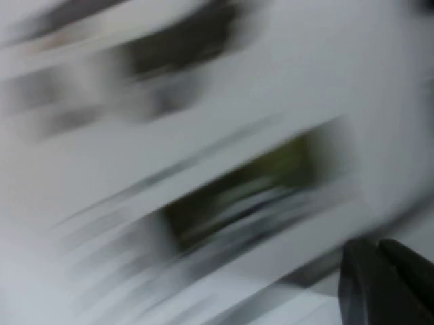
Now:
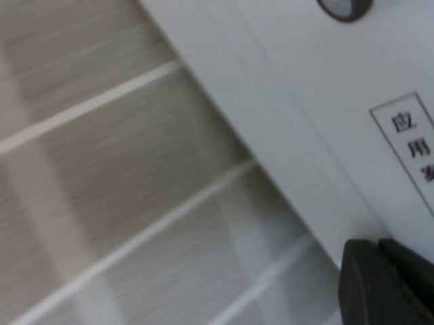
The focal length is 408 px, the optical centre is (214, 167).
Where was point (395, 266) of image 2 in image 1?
on the gripper
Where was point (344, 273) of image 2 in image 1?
on the gripper
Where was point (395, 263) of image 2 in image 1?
on the gripper
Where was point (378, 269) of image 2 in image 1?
on the gripper
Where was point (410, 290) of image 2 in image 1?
on the gripper
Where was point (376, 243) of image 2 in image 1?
on the gripper
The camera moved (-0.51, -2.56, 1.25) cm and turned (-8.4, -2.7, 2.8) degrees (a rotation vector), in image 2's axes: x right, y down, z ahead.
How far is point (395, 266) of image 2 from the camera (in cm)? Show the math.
Match in image 1: it moves with the camera, so can't triangulate
Estimated depth: about 9.6 cm
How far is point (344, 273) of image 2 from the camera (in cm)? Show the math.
Match in image 1: it moves with the camera, so can't triangulate
Estimated depth: about 11.3 cm
